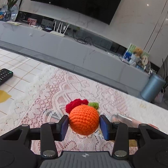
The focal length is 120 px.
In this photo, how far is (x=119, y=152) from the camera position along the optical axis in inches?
2.38

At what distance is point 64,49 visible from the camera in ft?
5.082

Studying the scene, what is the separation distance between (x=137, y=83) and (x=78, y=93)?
5.286 ft

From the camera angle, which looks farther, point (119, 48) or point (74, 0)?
point (119, 48)

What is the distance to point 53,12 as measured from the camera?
1515 mm

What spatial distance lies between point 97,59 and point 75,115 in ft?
5.020

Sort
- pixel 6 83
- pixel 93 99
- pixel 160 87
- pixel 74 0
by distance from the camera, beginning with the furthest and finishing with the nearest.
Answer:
1. pixel 160 87
2. pixel 74 0
3. pixel 93 99
4. pixel 6 83

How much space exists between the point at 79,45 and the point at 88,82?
1170mm

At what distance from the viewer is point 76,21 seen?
1579mm

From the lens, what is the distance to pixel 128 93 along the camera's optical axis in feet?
5.204

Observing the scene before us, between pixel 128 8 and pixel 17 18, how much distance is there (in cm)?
170.1

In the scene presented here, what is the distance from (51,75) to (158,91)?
1669 millimetres

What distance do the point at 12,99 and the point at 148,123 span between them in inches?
17.16

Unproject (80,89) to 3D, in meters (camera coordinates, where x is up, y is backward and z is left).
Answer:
(-0.016, -0.402, 0.012)

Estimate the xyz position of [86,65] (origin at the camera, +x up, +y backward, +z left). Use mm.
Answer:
(249, -1655, -34)

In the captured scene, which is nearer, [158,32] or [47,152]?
[47,152]

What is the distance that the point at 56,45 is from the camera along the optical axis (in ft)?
5.007

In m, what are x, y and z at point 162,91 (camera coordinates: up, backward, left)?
(-0.117, -1.703, -1.283)

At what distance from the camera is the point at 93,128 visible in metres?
0.129

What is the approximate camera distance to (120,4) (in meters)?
1.412

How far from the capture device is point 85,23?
5.219 feet

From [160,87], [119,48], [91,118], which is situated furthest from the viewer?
[119,48]

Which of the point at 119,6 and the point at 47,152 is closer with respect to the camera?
the point at 47,152
